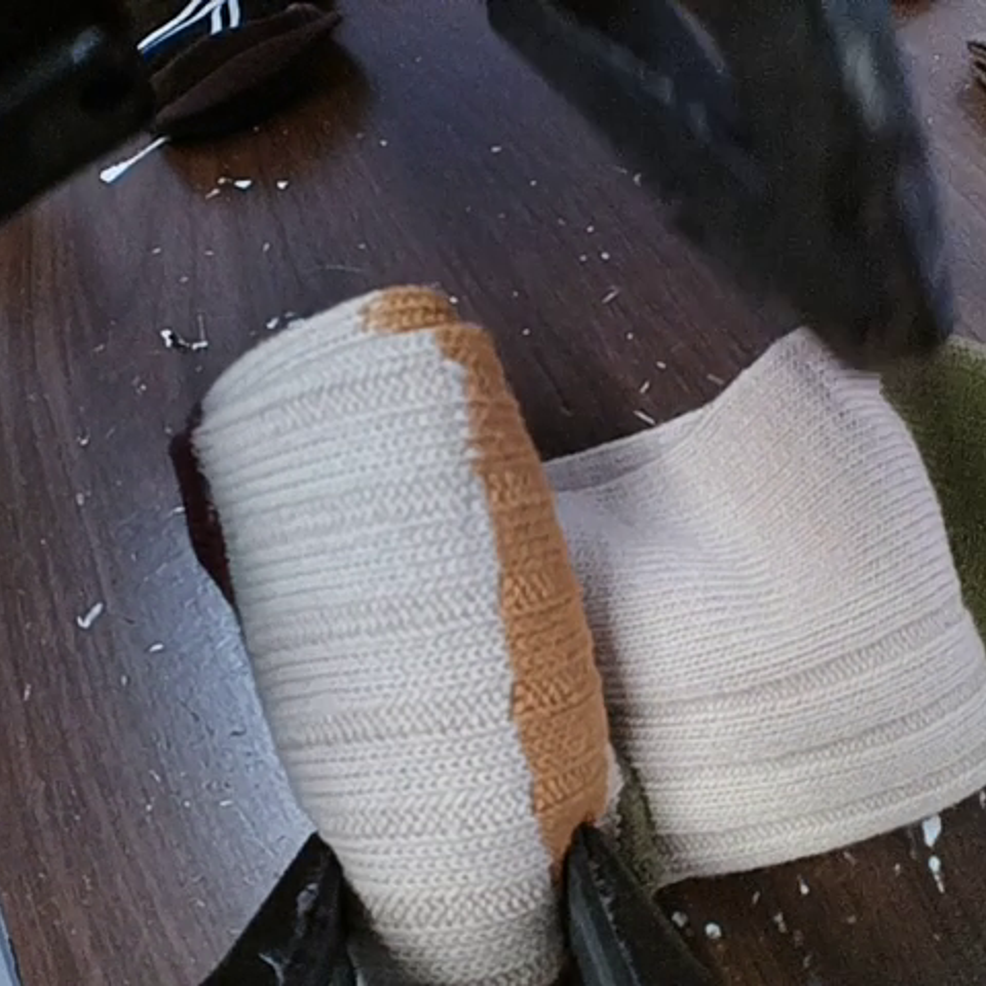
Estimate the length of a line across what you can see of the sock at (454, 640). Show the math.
Physical size ≈ 4.1 cm
Endpoints: (260, 699), (579, 603)
Size in pixels = √((579 − 260)² + (699 − 603)²) = 333 px
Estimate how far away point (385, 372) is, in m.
0.08
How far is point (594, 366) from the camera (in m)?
0.14
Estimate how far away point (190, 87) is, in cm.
18.9
